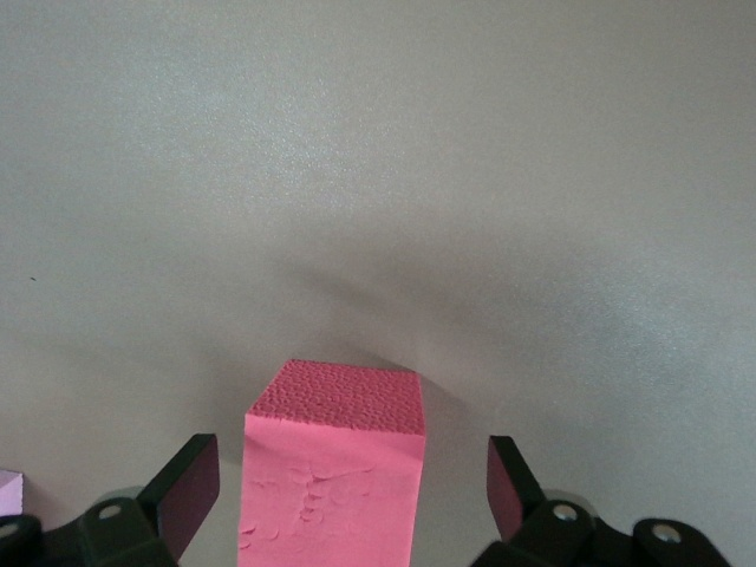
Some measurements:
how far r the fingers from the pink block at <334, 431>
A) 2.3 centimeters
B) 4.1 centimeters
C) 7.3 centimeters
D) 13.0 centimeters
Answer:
A) 2.3 centimeters
